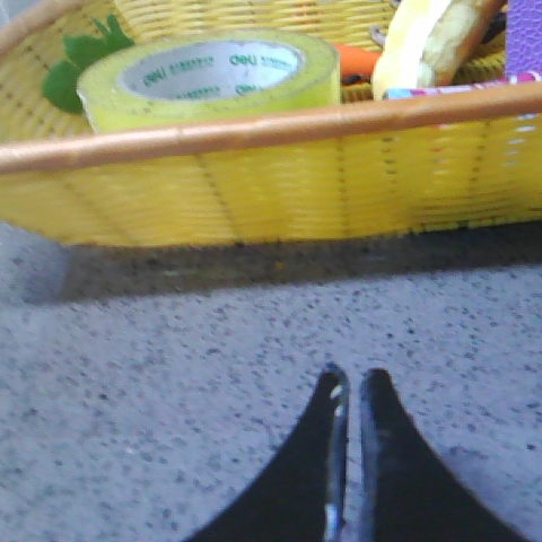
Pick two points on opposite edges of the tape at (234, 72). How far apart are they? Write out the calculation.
True span: about 10.8 cm
Edges: (78, 91), (339, 61)
Span in pixels = sqrt((339 - 78)^2 + (91 - 61)^2) = 263 px
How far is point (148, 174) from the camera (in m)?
0.18
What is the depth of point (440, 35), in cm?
29.1
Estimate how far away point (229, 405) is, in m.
0.17
